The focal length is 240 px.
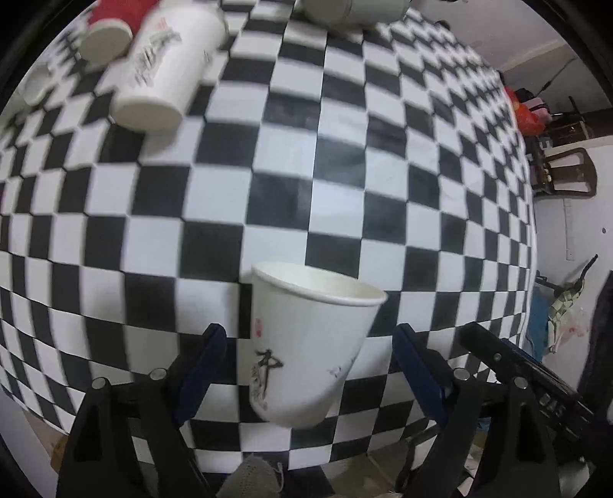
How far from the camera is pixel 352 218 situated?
0.205 meters

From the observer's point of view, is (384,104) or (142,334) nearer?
(142,334)

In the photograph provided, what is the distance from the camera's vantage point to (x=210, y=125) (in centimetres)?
16.6

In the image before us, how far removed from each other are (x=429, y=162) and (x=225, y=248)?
0.788 feet

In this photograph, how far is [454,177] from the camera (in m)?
0.248

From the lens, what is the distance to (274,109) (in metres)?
0.182

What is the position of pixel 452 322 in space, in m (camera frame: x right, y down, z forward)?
(0.183, 0.079, 0.249)

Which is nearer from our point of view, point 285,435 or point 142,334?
point 142,334

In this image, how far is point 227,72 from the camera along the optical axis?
16.7cm

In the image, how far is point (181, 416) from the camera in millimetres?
61

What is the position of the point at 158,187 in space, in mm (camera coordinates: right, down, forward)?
(-121, -58, 157)

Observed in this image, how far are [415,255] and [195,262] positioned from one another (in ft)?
0.682

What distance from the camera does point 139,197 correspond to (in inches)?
5.97

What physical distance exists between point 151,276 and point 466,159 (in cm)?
39.5

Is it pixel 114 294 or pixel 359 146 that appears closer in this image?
pixel 114 294

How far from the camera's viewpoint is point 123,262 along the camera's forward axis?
14.9 centimetres

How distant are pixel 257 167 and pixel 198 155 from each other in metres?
0.052

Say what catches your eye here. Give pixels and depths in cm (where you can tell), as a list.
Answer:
- white paper cup (307, 345)
- desk (345, 192): 20.3 cm
